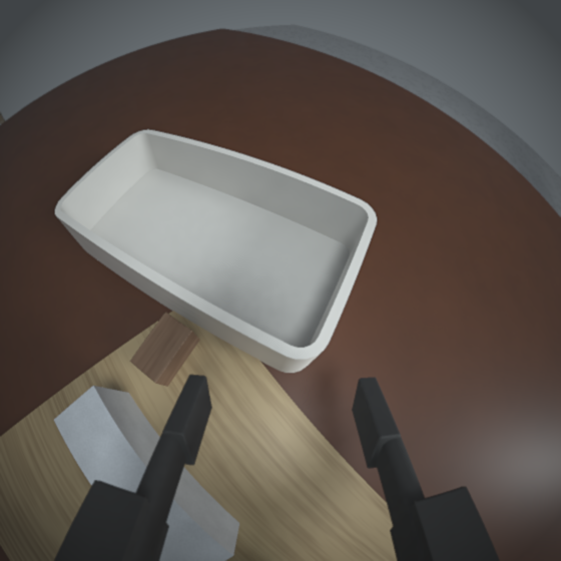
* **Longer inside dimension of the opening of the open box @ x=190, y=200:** 22 centimeters
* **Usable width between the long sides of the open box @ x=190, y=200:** 11 centimeters
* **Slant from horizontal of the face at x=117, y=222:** 0°
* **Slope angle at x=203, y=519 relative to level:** 90°
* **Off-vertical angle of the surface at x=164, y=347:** 90°
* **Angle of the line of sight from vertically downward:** 27°
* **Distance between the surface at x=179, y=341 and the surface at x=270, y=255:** 9 centimeters
